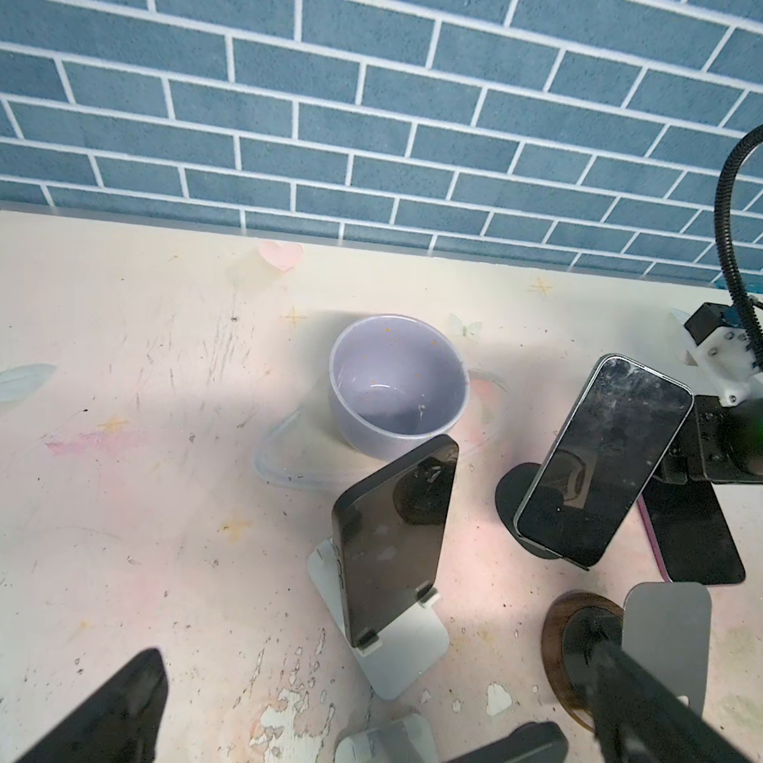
I'd like to know the width of the black phone at (625, 419). Measure in mm. approx. 73 mm
Find which of the black round stand at (511, 478) and the white stand at (413, 642) lies farther from the camera. the black round stand
i need the depth for the black phone at (625, 419)
Measure in mm. approx. 313 mm
